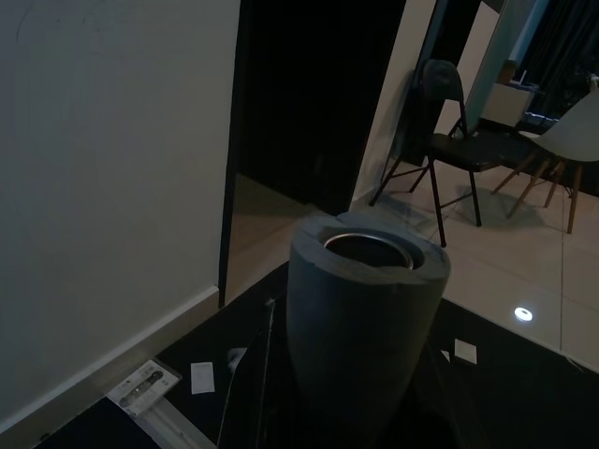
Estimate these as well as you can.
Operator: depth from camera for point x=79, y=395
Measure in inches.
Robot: around 27.7 in
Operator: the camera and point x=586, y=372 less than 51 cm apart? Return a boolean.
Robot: false
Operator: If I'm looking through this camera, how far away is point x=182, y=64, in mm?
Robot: around 590 mm
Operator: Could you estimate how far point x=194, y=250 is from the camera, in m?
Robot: around 0.828 m
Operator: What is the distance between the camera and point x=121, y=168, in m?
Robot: around 0.581 m
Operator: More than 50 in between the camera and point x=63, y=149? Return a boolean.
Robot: false
